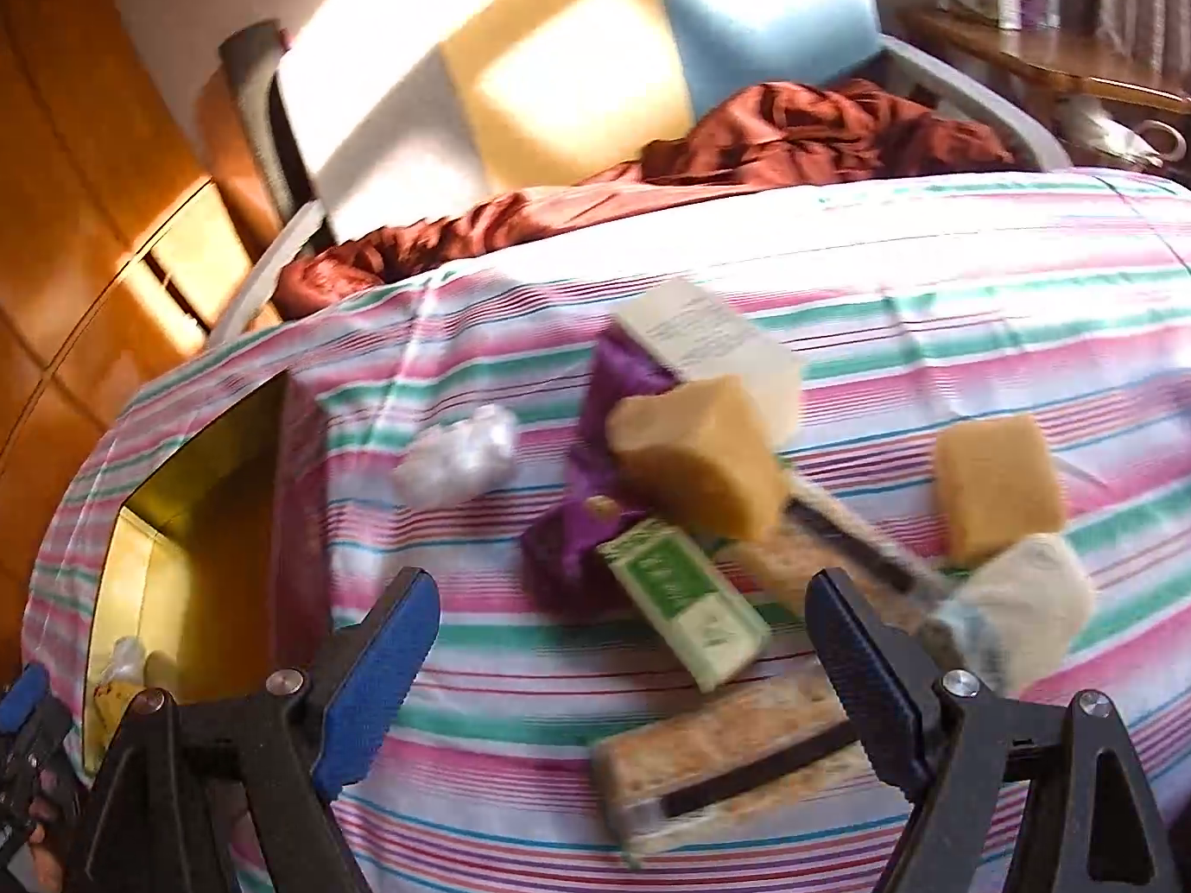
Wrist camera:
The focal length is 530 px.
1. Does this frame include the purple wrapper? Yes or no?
Yes
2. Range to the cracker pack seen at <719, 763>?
15.9 centimetres.
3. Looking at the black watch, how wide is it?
I can't find the black watch in this picture.
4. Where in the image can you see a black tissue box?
I can't answer that: there isn't a black tissue box in the photo.
